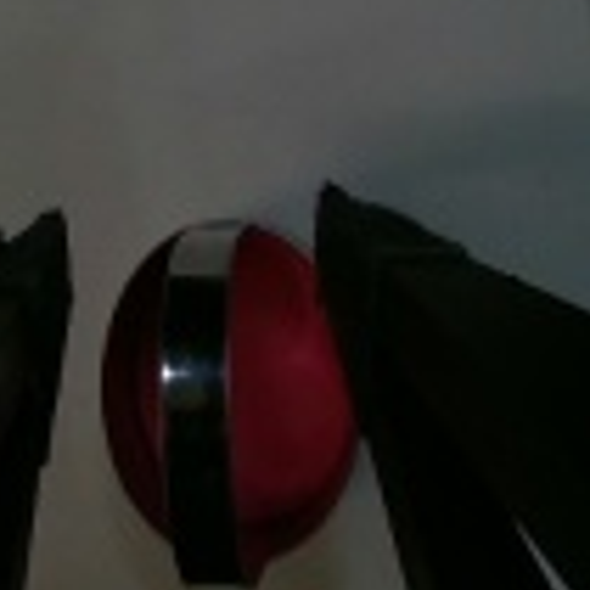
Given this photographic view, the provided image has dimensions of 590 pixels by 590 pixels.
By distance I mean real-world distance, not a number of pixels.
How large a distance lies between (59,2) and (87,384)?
76 millimetres

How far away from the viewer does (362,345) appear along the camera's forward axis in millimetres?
132

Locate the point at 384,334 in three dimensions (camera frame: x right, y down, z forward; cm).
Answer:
(1.2, 0.4, 12.3)

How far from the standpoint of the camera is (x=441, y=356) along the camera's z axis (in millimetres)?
105

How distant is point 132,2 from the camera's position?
8.80 inches

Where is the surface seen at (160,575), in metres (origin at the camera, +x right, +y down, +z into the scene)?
(-0.035, 0.053, 0.229)

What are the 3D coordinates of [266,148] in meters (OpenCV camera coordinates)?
(-0.007, -0.028, 0.224)

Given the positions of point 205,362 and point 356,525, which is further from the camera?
point 356,525

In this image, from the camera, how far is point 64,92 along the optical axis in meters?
0.23

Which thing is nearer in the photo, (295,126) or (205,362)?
(205,362)

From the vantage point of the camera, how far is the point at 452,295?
0.359 feet

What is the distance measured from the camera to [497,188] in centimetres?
22.2

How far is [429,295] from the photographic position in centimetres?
10.9

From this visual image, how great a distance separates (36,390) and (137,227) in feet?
0.35

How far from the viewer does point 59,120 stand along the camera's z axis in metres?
0.23

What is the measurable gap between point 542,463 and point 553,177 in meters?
0.14

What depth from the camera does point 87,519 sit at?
0.23 meters

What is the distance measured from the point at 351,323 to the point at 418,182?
93 millimetres

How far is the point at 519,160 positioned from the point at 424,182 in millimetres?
23

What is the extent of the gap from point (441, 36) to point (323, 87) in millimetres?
30
